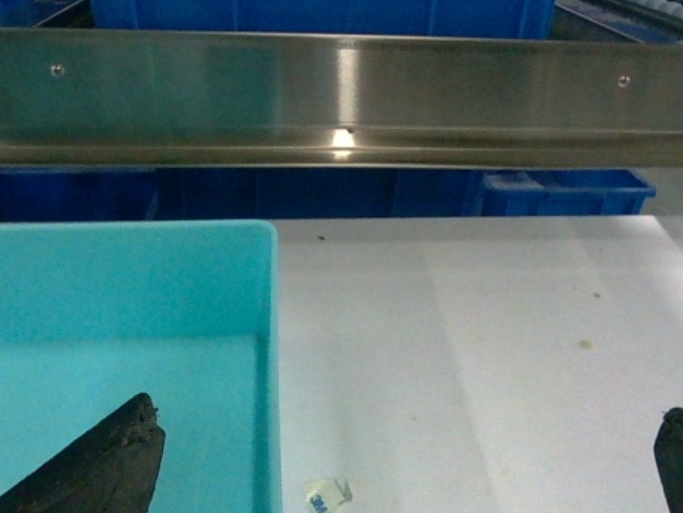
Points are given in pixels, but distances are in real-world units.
Let me check the distance from the point at (406, 476) to the point at (38, 417).
23.4 cm

Distance of the point at (95, 383) from the lens?
39.8 cm

how much further back is the point at (670, 15) compared to the point at (310, 377)
36.2 cm

Depth of the point at (364, 402) minus depth of the point at (364, 509)?
5.8 cm

20 cm — is the point at (406, 476) closer than that to the camera? Answer yes or no.
No

Camera-to-point at (38, 417) range?
37.7 cm

Measure the point at (95, 383) to the point at (364, 402), straight line.
18.0 cm

